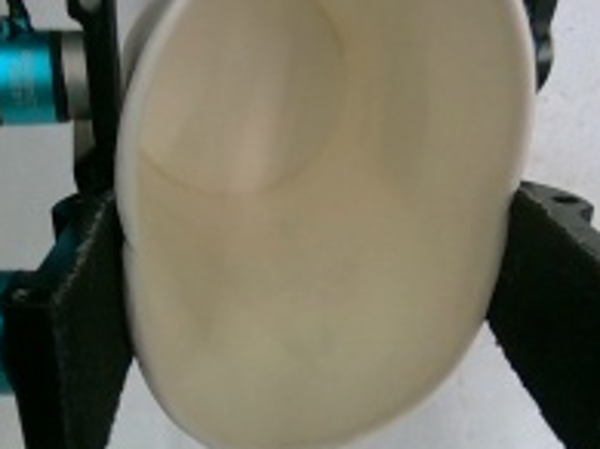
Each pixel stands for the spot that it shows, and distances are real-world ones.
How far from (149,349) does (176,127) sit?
6.3 cm

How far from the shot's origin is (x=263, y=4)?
0.439 ft

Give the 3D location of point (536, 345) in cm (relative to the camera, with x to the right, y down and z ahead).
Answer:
(3.4, 1.8, 9.7)

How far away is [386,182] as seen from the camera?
13.5cm

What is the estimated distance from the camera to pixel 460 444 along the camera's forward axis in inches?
8.04

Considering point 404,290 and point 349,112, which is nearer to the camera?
point 404,290

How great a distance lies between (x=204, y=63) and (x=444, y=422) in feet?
0.43

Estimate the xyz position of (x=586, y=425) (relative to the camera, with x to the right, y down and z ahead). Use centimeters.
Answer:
(3.7, 2.6, 8.6)

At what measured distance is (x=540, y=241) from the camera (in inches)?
3.83

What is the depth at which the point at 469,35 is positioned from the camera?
10.3 centimetres

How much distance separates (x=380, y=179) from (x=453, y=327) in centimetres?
3.7

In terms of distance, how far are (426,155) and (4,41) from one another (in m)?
0.07

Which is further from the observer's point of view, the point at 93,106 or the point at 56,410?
the point at 93,106

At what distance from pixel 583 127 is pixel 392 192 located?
0.14 meters

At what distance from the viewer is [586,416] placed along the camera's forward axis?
0.282 ft

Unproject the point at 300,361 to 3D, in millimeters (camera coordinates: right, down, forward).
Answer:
(0, 24, 114)

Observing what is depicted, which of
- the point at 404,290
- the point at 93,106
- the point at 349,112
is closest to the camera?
the point at 93,106

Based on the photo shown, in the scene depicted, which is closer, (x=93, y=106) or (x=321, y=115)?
(x=93, y=106)

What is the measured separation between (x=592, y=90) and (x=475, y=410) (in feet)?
0.41

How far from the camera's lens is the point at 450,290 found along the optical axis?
4.53 inches

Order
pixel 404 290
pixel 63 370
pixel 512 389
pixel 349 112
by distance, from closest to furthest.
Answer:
pixel 63 370 → pixel 404 290 → pixel 349 112 → pixel 512 389

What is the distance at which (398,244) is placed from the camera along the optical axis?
0.421 feet

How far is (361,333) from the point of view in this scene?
12.0 cm
